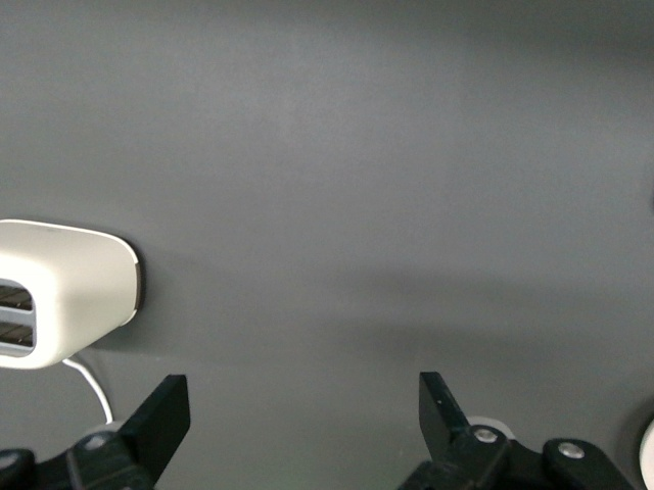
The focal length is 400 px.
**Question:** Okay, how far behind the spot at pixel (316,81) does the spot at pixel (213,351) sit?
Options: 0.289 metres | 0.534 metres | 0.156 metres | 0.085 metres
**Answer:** 0.085 metres

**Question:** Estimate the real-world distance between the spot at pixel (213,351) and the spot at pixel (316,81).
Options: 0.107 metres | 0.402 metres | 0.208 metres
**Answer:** 0.402 metres

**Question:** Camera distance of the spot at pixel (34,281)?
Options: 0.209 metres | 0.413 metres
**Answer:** 0.413 metres

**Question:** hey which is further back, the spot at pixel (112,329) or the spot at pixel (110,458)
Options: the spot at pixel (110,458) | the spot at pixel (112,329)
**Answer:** the spot at pixel (112,329)

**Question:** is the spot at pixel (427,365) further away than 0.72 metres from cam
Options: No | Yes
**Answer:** No

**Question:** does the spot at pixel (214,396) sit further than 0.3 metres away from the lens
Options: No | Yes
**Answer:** Yes

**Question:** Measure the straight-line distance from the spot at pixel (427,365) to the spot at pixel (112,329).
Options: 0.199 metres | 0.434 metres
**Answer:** 0.434 metres

